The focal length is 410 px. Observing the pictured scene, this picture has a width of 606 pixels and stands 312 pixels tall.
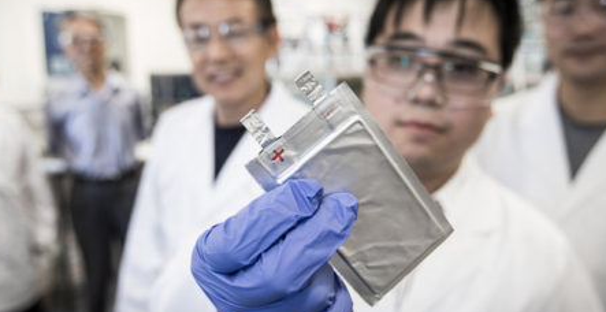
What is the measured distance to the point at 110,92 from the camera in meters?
2.20

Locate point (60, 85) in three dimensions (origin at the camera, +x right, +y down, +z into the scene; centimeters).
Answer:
(-133, -39, 228)

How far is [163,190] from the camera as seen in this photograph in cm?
85

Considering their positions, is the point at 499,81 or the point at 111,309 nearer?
the point at 499,81

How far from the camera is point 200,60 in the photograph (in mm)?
692

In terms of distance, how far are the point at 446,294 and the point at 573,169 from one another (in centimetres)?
78

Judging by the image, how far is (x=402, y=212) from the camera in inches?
11.8

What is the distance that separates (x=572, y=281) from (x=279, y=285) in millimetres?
546

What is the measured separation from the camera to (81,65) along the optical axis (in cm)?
210

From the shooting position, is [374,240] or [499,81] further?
[499,81]

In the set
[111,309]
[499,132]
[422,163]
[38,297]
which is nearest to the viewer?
[422,163]

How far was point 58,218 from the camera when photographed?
2.63 m

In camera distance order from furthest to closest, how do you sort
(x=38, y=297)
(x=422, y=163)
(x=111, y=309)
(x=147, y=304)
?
(x=111, y=309) > (x=38, y=297) > (x=147, y=304) > (x=422, y=163)

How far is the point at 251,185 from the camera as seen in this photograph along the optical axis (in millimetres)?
412

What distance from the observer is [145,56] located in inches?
100

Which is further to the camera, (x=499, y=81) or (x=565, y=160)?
(x=565, y=160)

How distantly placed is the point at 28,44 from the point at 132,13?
53 centimetres

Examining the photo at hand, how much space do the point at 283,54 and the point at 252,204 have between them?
1.07 metres

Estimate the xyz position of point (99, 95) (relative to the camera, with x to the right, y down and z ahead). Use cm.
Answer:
(-107, -32, 217)

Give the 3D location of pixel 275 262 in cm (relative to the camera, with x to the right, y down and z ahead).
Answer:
(-2, 8, 31)

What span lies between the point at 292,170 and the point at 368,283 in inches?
4.2

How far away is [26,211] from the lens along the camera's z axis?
6.29 feet

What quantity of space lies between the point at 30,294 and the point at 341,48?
5.88 ft
